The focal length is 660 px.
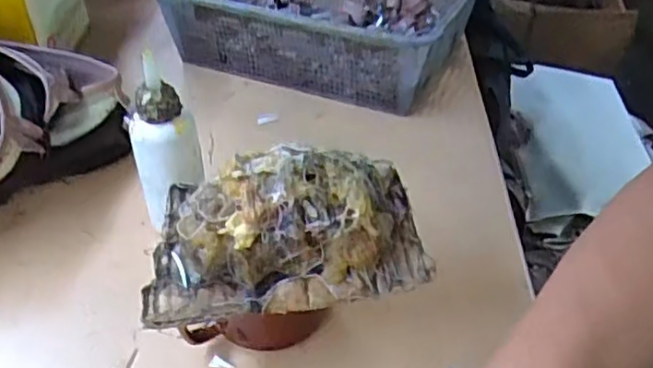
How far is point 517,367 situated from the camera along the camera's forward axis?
0.990ft

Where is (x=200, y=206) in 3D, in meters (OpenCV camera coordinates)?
(-0.071, 0.013, 0.378)

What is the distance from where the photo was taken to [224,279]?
37.5 cm

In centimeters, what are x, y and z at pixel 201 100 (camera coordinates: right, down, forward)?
(-12.6, -8.2, 67.8)

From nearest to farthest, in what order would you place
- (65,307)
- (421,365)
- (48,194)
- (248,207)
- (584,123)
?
(248,207) < (421,365) < (65,307) < (48,194) < (584,123)

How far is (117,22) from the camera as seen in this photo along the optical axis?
2.731ft

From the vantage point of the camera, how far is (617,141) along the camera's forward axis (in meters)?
1.220

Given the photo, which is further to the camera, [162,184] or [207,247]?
[162,184]

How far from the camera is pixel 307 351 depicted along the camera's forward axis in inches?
16.70

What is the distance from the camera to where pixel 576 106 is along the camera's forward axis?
1.229 m

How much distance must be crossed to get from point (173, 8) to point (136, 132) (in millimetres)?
249

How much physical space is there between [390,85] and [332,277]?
303 millimetres

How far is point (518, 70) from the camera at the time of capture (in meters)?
0.939

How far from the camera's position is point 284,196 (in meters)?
0.365

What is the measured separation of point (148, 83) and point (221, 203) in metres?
0.124

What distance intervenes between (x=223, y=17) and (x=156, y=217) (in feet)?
0.808

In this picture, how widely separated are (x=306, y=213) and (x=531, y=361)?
0.466ft

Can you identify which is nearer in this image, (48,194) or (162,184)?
(162,184)

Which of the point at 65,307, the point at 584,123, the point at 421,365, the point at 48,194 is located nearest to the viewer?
the point at 421,365

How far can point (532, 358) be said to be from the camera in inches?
11.98

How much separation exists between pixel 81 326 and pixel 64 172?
16.0 cm

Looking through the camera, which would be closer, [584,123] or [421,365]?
[421,365]

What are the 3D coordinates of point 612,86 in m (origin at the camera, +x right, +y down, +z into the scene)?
(0.559, -0.188, 1.299)
